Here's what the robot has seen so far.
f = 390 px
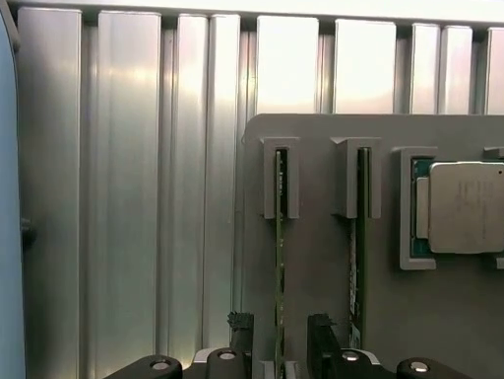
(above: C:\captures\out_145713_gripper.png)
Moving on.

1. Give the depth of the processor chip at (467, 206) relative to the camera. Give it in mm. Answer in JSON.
{"estimate_mm": 177}
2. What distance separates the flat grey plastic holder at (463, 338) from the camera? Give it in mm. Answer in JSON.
{"estimate_mm": 191}
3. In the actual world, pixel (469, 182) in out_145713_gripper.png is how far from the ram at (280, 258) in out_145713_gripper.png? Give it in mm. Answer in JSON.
{"estimate_mm": 95}
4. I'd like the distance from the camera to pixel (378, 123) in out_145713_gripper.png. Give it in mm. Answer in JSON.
{"estimate_mm": 192}
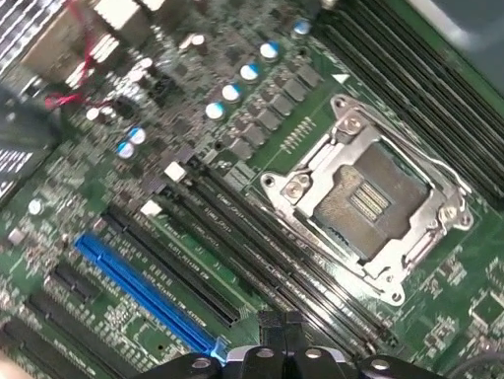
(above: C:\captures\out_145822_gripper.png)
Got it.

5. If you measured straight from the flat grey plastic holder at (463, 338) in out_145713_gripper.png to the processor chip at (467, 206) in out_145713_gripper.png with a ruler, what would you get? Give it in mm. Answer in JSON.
{"estimate_mm": 70}
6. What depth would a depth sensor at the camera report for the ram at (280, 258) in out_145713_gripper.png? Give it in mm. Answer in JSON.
{"estimate_mm": 177}
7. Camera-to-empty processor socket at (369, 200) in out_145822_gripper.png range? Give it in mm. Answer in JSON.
{"estimate_mm": 206}
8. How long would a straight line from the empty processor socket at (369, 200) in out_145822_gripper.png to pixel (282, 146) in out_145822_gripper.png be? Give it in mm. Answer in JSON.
{"estimate_mm": 55}
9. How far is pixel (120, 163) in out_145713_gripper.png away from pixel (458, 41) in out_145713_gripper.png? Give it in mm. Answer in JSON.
{"estimate_mm": 185}
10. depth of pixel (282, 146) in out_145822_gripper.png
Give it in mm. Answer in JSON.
{"estimate_mm": 208}
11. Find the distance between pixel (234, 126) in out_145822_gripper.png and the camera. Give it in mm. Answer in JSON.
{"estimate_mm": 208}
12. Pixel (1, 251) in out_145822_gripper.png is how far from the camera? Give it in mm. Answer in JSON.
{"estimate_mm": 209}
